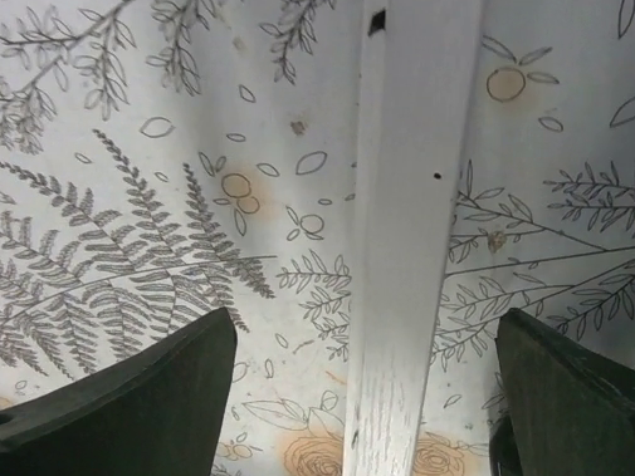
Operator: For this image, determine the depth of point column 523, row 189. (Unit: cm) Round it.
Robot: 13 cm
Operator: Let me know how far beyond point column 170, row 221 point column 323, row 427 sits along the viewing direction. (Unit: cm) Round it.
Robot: 3 cm
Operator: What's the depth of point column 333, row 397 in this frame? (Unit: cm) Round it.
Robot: 19 cm
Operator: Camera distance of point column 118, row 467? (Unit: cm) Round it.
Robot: 8 cm
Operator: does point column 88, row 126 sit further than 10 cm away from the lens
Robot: yes
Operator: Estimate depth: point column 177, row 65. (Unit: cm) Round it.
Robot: 15 cm
